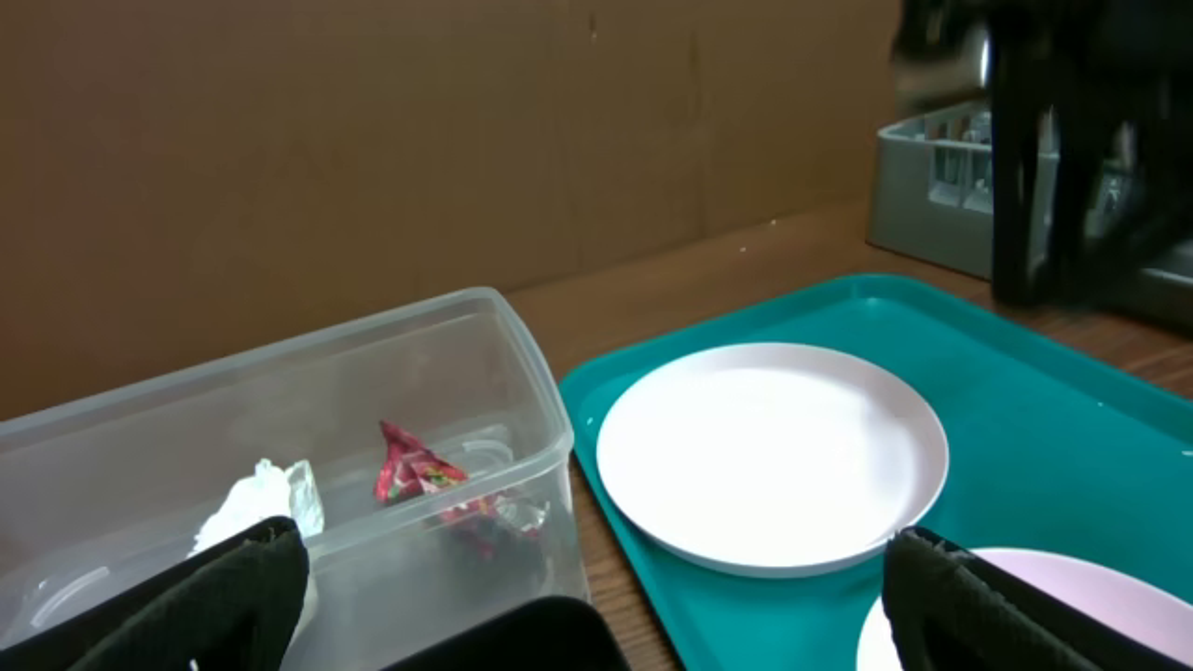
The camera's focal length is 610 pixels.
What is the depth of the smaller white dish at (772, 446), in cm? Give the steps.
Actual size ≈ 18.1 cm
Opposite edges: (597, 460), (947, 460)
Size in the image = 947 - 597 = 350 px
Distance = focal length × actual size / size in the image = 610 × 18.1 / 350 = 31.5 cm
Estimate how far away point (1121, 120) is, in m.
0.181
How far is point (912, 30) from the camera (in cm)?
24.4
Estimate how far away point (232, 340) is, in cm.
57.1
